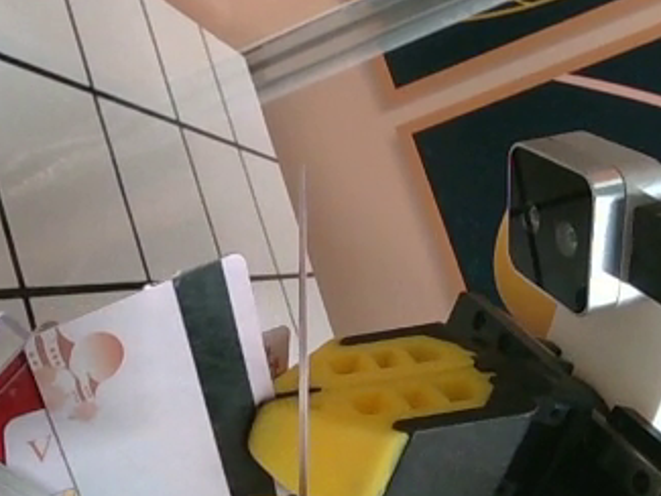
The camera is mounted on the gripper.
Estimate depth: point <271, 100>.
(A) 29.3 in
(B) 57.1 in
(A) 29.3 in

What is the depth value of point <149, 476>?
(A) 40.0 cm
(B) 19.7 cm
(B) 19.7 cm

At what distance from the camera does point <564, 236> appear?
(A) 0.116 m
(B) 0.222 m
(B) 0.222 m

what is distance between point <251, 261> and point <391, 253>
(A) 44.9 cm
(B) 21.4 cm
(B) 21.4 cm

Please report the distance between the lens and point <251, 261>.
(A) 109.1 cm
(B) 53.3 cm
(B) 53.3 cm

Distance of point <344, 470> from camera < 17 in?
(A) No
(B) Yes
(B) Yes

